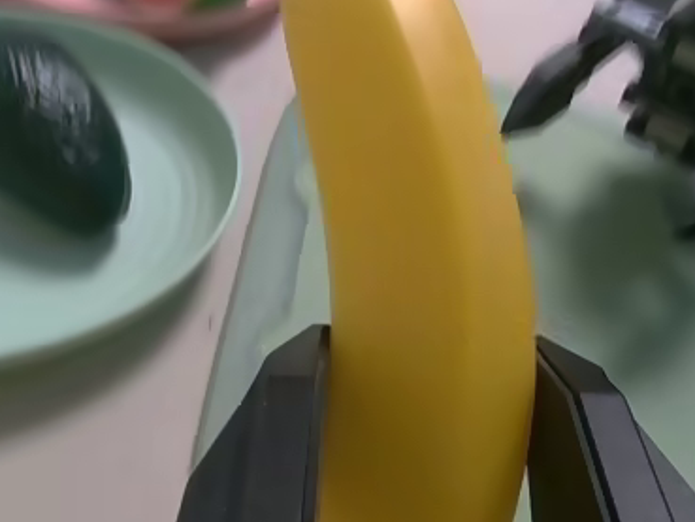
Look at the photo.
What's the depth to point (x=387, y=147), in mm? Somewhere near 107mm.
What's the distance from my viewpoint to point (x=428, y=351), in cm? 10.5cm or so.
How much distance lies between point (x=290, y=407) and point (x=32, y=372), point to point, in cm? 17.7cm
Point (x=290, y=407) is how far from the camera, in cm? Depth: 9.8cm.
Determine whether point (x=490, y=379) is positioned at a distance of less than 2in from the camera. No.
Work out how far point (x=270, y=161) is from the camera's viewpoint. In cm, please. About 32.9cm from the camera.
